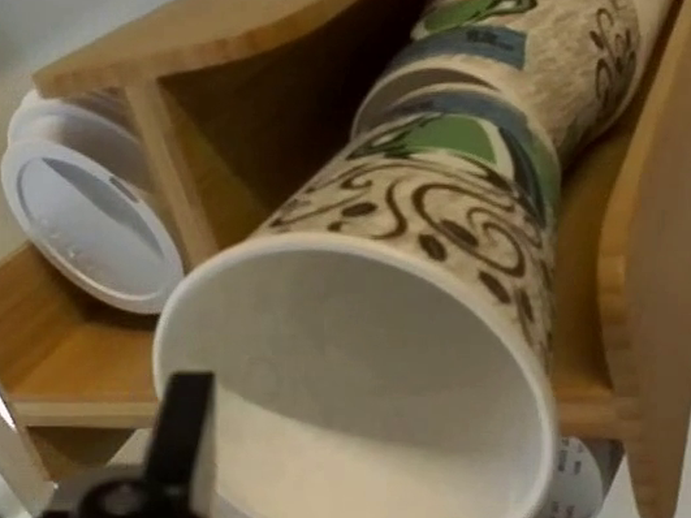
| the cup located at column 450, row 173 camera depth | 21.7 cm |
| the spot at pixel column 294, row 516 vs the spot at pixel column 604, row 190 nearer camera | the spot at pixel column 294, row 516 |
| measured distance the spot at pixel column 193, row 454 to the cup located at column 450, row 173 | 11.1 cm |
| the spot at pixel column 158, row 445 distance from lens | 12.8 cm |
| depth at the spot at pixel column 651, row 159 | 26.9 cm |
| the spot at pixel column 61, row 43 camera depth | 83.1 cm |
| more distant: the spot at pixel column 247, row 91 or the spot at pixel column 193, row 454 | the spot at pixel column 247, row 91 |
